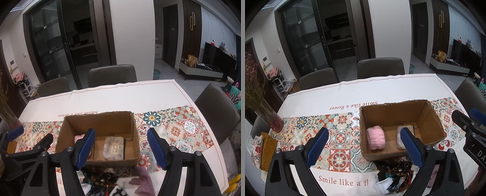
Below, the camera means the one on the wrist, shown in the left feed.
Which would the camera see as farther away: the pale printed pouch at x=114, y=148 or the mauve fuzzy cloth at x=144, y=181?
the pale printed pouch
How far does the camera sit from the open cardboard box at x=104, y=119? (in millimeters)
315 millimeters
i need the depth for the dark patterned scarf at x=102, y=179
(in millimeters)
234 millimeters
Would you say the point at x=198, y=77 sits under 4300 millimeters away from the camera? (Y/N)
Y
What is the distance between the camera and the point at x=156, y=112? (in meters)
0.474 meters
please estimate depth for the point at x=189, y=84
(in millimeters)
1927 millimeters
